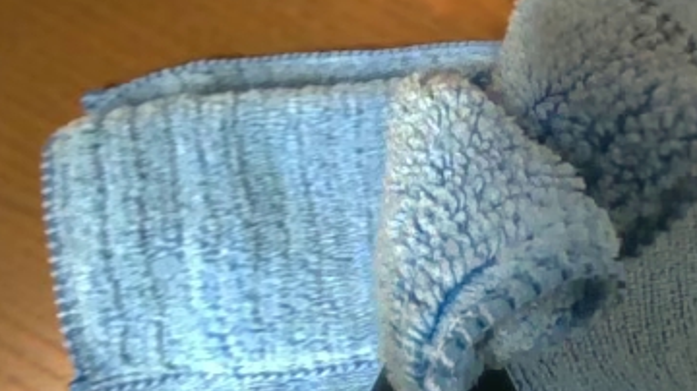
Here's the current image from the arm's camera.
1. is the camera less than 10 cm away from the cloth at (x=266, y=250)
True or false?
False.
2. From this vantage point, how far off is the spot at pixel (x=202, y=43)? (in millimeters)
About 177 mm.
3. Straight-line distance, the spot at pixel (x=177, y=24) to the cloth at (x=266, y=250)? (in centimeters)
About 7 cm.
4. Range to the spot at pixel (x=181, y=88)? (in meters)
About 0.17 m.
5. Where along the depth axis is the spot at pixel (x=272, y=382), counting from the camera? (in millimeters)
About 163 mm.
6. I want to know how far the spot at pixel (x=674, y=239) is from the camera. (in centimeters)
About 16 cm.
